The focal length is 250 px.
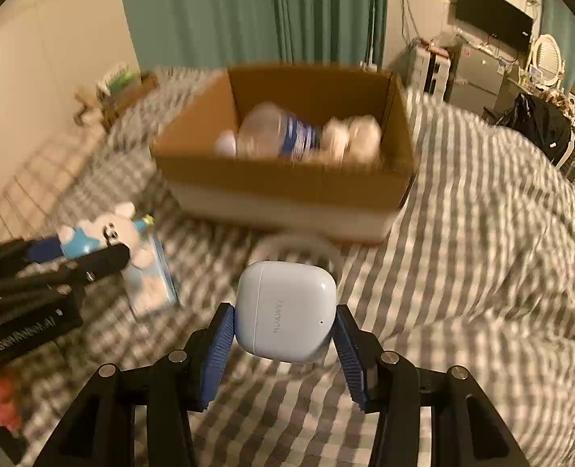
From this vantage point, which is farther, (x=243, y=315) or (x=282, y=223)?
(x=282, y=223)

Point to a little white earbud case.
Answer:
[286, 311]

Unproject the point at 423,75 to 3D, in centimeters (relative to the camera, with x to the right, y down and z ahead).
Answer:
(94.6, -111.4, 125.7)

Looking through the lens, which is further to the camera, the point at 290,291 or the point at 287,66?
the point at 287,66

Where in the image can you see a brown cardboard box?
(284, 185)

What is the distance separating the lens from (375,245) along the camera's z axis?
0.755ft

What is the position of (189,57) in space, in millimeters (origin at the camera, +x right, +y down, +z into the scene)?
(-458, -856, 884)

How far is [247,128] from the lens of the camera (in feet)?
0.74

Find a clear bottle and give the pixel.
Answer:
[280, 135]

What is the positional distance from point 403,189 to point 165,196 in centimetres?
26.9

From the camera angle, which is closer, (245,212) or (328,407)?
(328,407)

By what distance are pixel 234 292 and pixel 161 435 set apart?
19.0cm

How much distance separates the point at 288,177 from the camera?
173 mm

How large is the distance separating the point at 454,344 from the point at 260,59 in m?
1.98

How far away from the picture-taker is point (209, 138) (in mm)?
260

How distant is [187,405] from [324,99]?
32.5cm

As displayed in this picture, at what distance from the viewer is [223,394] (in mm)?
149

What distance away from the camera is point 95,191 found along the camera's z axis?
305 millimetres

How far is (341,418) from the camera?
0.12m

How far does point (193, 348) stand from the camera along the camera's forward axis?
0.08m

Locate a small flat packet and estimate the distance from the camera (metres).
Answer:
(152,285), 0.218 metres
